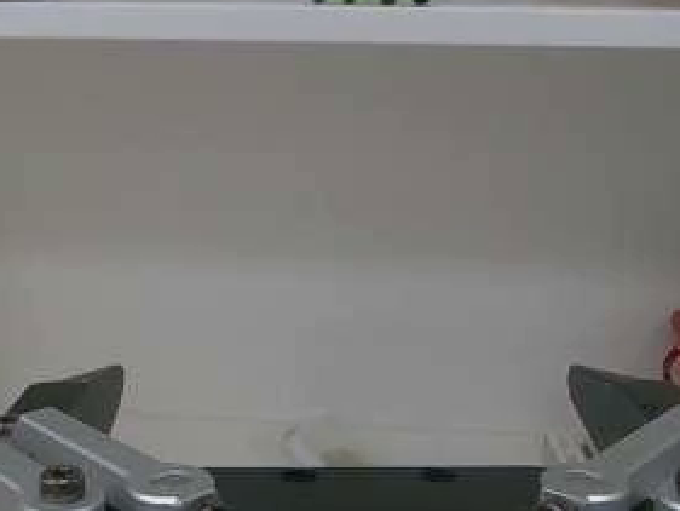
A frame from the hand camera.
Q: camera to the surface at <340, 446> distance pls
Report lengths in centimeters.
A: 74.8 cm.
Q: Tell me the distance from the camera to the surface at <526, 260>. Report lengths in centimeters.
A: 75.5 cm.
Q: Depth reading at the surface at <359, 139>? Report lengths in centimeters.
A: 73.3 cm.
